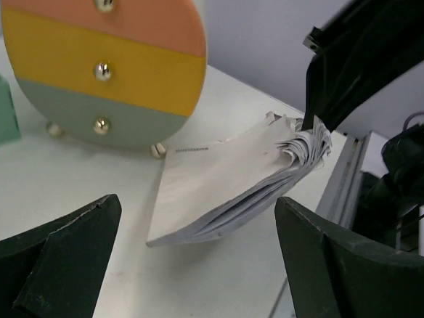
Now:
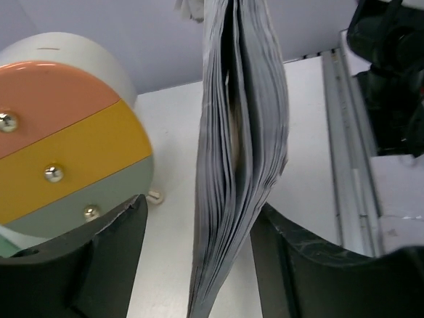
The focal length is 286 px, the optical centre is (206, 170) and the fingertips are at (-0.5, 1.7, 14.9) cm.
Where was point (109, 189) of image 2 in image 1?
[132, 118]
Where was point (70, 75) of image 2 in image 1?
[187, 10]
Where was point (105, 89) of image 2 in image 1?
[201, 42]
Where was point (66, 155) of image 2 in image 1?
[124, 64]
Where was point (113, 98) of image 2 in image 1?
[199, 53]
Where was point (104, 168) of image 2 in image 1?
[144, 99]
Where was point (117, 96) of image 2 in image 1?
[204, 53]
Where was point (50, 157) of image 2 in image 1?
[110, 56]
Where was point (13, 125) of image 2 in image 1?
[108, 9]
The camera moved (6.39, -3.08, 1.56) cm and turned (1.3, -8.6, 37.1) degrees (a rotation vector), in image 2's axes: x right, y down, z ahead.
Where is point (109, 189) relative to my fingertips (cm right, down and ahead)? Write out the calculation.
Same point in image 1: (132, 118)
Lens distortion: small
Without the rotation = (132, 118) rotated by (-1.3, 8.6, -37.1) degrees = (160, 166)
Parallax in x = 160 - 109 = 51 px
Pixels from centre = 160 - 206 = -46 px
Depth = (focal length * move right - pixels from centre * move ahead) / parallax = (286 * 6.39 - (-46) * 1.56) / 51 = (1827.54 - (-71.76)) / 51 = 1899.3 / 51 = 37.2 cm
Right of the camera = (x - centre x) * depth / focal length = (109 - 206) * 37.2 / 286 = -12.6 cm
Down from the camera = (y - centre y) * depth / focal length = (189 - 170) * 37.2 / 286 = 2.5 cm
Offset = (right, down, depth) - fingertips = (-12.6, 2.5, 37.2) - (-0.5, 1.7, 14.9) = (-12.1, 0.8, 22.3) cm
Between the fingers? no
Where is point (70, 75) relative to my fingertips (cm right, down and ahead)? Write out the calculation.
Same point in image 1: (187, 10)
Lens distortion: small
Without the rotation = (187, 10) rotated by (-1.3, 8.6, -37.1) degrees = (139, 51)
Parallax in x = 139 - 70 = 69 px
Pixels from centre = 139 - 206 = -67 px
Depth = (focal length * move right - pixels from centre * move ahead) / parallax = (286 * 6.39 - (-67) * 1.56) / 69 = (1827.54 - (-104.52)) / 69 = 1932.06 / 69 = 28.0 cm
Right of the camera ≈ -13.5 cm
Down from the camera ≈ -9.4 cm
Offset = (right, down, depth) - fingertips = (-13.5, -9.4, 28.0) - (-0.5, 1.7, 14.9) = (-13.0, -11.1, 13.1) cm
Between the fingers? no
